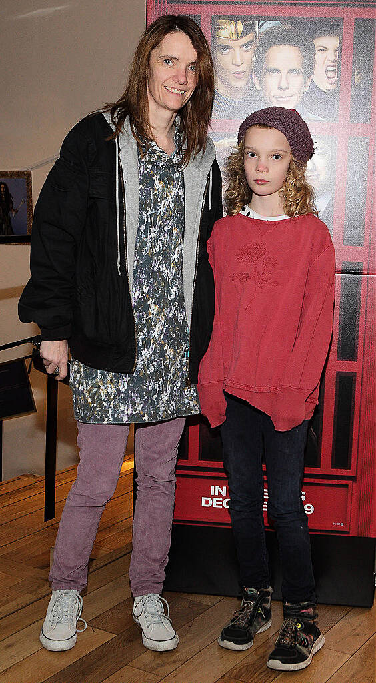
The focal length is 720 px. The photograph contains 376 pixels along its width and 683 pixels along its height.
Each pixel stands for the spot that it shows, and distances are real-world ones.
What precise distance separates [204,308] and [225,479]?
0.58m

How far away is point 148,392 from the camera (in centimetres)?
173

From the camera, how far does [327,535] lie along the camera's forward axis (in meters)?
2.11

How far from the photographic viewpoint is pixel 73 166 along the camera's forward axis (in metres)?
1.67

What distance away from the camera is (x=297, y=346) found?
68.9 inches

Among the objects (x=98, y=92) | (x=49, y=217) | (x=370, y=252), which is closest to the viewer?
(x=49, y=217)

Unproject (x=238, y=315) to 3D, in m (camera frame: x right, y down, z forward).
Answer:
(0.13, -0.06, 1.80)

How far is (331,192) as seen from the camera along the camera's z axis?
2.00 m

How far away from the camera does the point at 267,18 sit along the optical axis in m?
1.96

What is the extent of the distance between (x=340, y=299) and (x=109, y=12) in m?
3.10

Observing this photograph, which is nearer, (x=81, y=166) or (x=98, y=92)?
(x=81, y=166)

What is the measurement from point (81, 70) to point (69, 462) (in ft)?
8.29

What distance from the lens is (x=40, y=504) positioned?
117 inches

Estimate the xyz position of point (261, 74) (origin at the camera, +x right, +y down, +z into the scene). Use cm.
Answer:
(20, -73, 198)

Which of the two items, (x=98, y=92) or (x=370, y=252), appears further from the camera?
(x=98, y=92)

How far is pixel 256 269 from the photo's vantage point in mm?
1787

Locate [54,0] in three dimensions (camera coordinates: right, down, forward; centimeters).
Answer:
(-84, -214, 453)

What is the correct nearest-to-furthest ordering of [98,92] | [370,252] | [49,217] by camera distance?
[49,217] → [370,252] → [98,92]

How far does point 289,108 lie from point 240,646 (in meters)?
1.40

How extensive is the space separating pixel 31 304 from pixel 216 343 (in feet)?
1.55

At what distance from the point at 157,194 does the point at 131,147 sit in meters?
0.13

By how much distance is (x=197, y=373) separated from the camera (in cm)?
185
